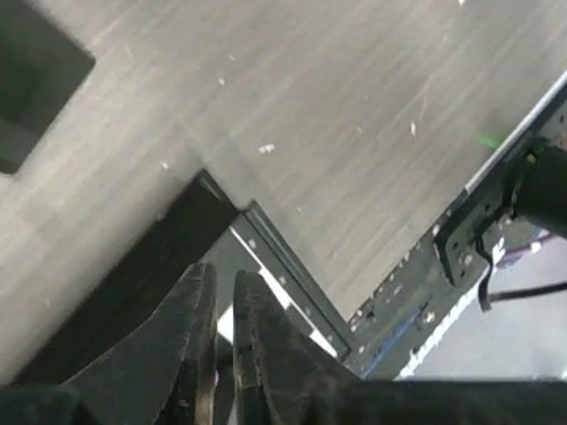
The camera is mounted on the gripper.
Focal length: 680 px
Q: I'd like the distance from the camera to the spot at pixel <309, 49>. Give it in centimetres.
A: 33.2 cm
Q: how far the spot at pixel <424, 96> from the spot at pixel <30, 244>
Give it in centimetres.
A: 25.6 cm
Q: State how much farther from the camera the spot at pixel <424, 96> is than the spot at pixel <224, 44>. Give it in centimetres.
A: 12.7 cm
Q: What depth would a depth sensor at the camera report for the spot at pixel <370, 96>? Give it in centimetres.
A: 38.3 cm
Q: Is the gap between the camera and the spot at pixel <385, 71> smaller than 60 cm?
A: yes
Q: Tell me if the spot at pixel <30, 244> is nearer to the camera than 50 cm.
A: yes
Q: What's the depth of the spot at pixel <340, 144> in this frame? Give it in centimetres.
A: 38.0 cm
Q: What is the distance between the spot at pixel <224, 44> and the spot at pixel <340, 144>, measured point to point? Give it in centimetres.
A: 11.0 cm
